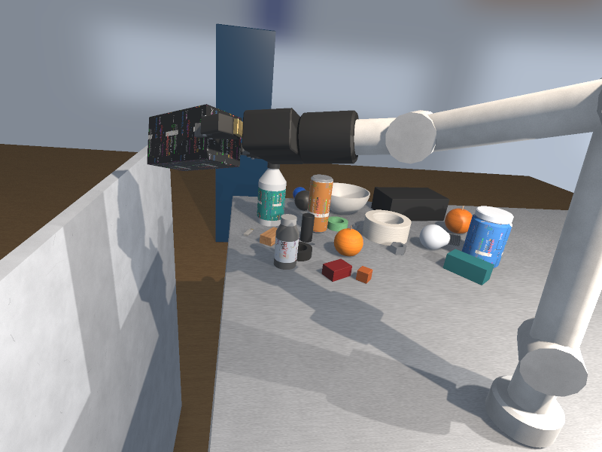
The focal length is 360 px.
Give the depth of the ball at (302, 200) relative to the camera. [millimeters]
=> Approx. 968 mm
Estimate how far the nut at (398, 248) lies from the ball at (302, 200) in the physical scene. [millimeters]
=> Approx. 301 mm
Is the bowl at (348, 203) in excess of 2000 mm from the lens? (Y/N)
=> N
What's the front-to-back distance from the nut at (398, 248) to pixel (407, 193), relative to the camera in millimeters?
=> Approx. 226 mm
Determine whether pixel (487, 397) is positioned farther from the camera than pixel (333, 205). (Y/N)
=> N
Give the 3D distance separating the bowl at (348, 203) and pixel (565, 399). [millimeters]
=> Approx. 609 mm
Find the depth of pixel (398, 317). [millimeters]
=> Approx. 584 mm
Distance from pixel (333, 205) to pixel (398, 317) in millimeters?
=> Approx. 443 mm
